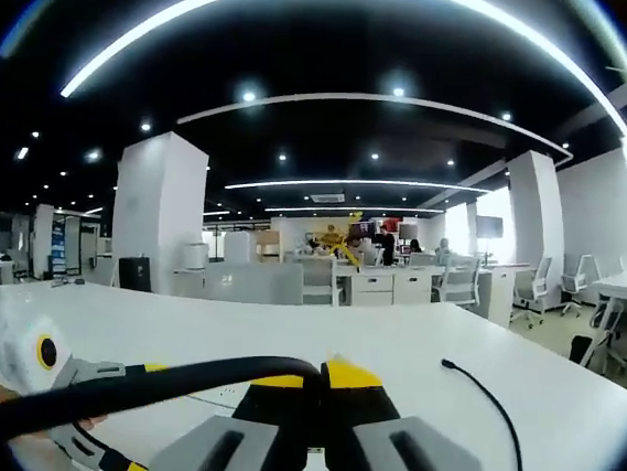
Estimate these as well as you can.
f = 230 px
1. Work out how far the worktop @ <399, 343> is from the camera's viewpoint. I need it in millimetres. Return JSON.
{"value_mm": 462}
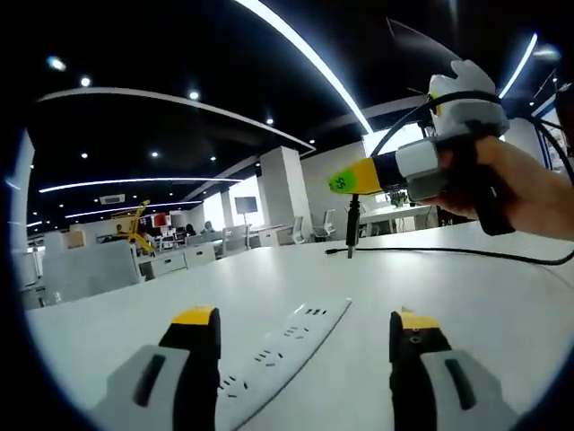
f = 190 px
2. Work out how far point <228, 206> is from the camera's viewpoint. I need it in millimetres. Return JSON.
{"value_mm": 5970}
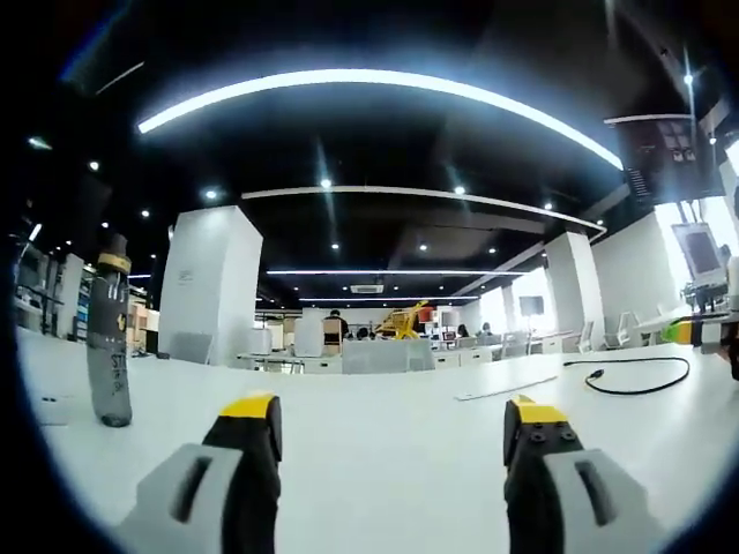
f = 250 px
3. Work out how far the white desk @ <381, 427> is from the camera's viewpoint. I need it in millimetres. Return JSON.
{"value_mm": 347}
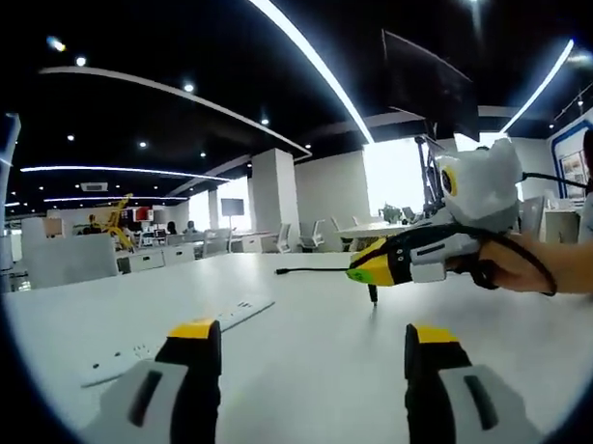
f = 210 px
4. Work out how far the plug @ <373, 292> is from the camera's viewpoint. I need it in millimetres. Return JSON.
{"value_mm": 233}
